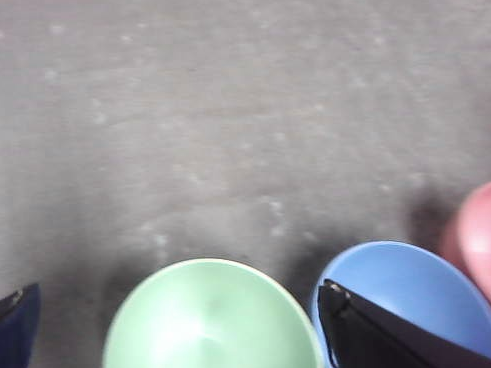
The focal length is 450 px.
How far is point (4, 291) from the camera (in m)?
0.39
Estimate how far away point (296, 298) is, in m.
0.42
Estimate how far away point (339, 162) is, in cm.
50.4
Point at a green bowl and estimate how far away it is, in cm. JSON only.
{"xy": [214, 358], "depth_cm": 37.5}
